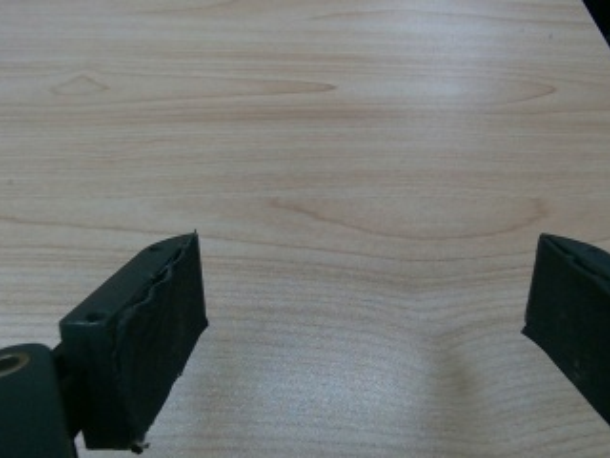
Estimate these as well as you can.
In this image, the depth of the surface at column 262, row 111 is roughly 0.164 metres.
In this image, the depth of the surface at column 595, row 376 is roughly 0.071 metres.
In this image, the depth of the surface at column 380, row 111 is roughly 0.164 metres.
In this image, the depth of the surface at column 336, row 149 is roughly 0.155 metres.
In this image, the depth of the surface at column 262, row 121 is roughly 0.162 metres.
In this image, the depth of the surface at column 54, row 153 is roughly 0.154 metres.
